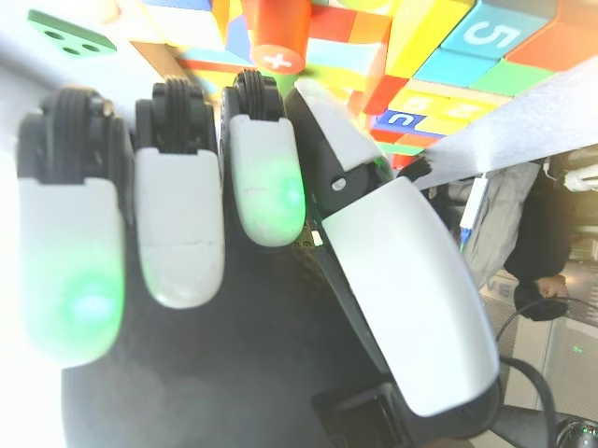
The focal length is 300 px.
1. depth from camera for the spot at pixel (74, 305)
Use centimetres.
Approximately 5.0 cm
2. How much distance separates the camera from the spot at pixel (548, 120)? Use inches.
Approximately 10.3 in
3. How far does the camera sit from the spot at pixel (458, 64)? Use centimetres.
Approximately 13.8 cm
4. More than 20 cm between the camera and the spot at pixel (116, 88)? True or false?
True
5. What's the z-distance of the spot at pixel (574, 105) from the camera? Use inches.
Approximately 8.9 in
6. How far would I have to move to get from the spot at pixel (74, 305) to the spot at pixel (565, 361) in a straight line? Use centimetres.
Approximately 306.2 cm
